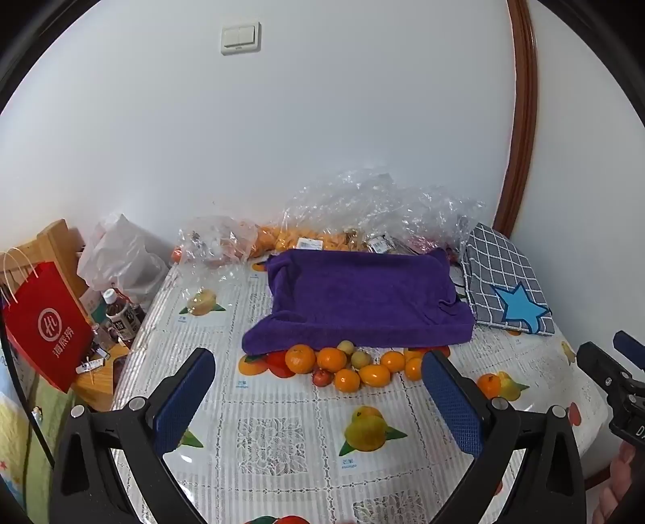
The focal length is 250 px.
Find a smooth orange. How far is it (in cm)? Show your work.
Location: (332, 359)
Edges: (317, 353), (346, 364)
Size in the image = √((346 − 317)² + (364 − 353)²) = 31 px
Actual size ≈ 4.0 cm
Depth = focal length × actual size ÷ size in the image = 250 × 4.0 ÷ 31 = 32.3 cm
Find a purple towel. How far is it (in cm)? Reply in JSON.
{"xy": [330, 297], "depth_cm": 44.7}
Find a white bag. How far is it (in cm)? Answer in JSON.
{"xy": [115, 259], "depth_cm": 43.6}
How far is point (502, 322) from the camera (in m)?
0.38
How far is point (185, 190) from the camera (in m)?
0.54
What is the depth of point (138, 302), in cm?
50.3
